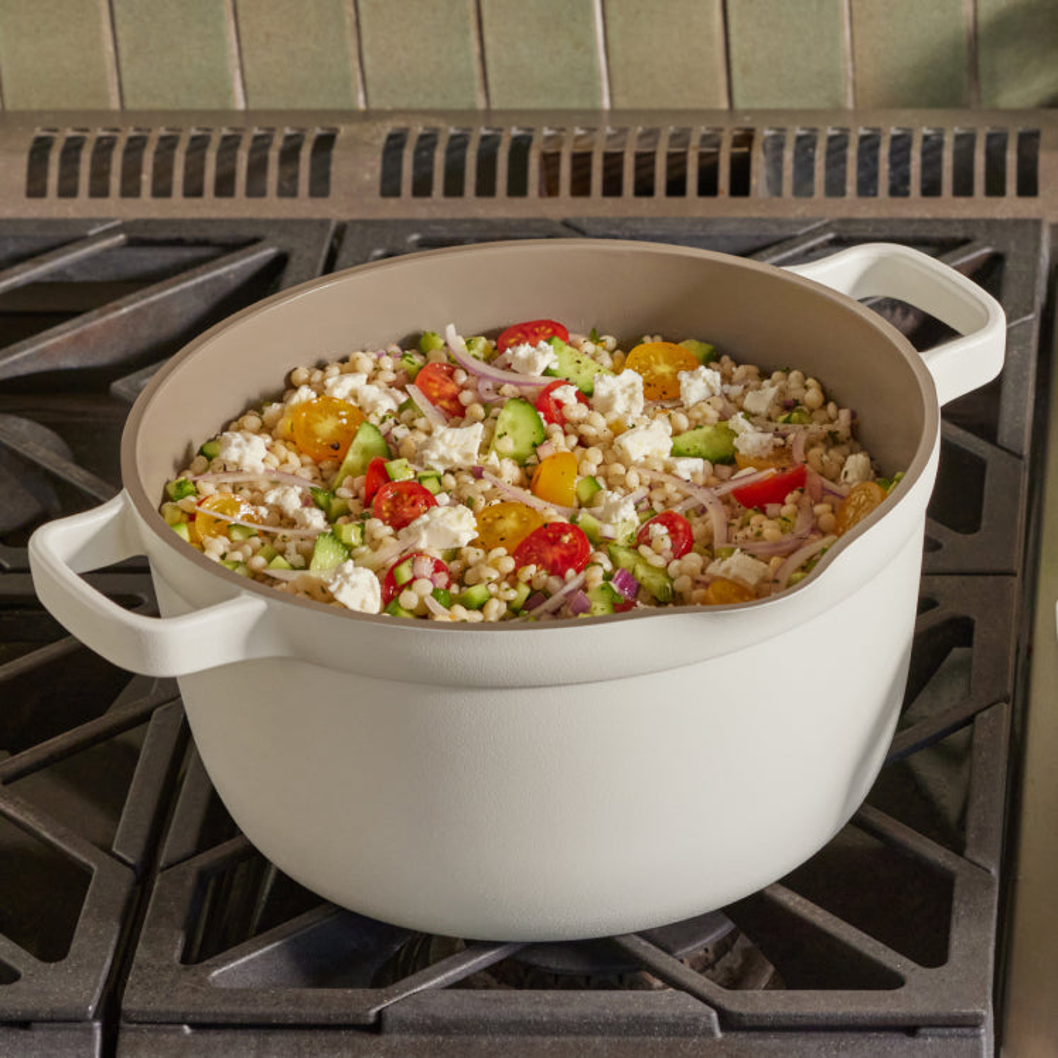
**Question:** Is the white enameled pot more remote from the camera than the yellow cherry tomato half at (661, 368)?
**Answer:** no

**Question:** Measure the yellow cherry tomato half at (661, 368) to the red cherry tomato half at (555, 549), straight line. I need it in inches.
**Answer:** ~5.4 inches

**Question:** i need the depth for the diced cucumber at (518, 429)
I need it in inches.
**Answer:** ~34.8 inches

